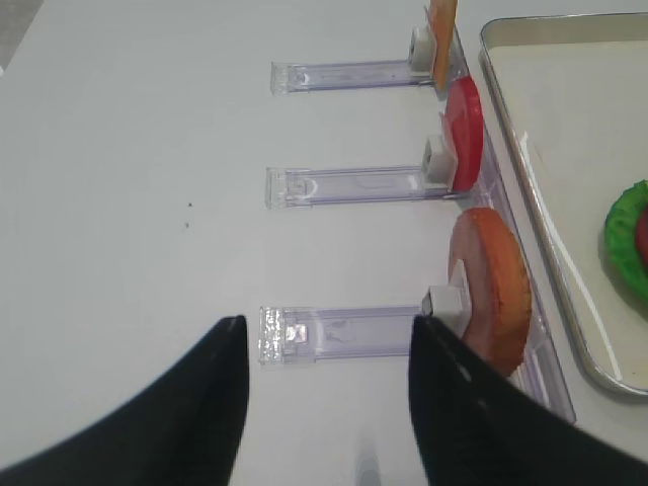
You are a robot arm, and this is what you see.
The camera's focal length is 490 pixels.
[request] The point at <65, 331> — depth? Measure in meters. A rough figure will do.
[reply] 0.36
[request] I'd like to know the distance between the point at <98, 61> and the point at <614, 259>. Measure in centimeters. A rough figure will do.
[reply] 52
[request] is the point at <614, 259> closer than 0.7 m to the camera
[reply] Yes.
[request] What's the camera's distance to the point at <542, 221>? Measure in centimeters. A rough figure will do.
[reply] 36
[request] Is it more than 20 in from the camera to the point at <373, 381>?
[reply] No.
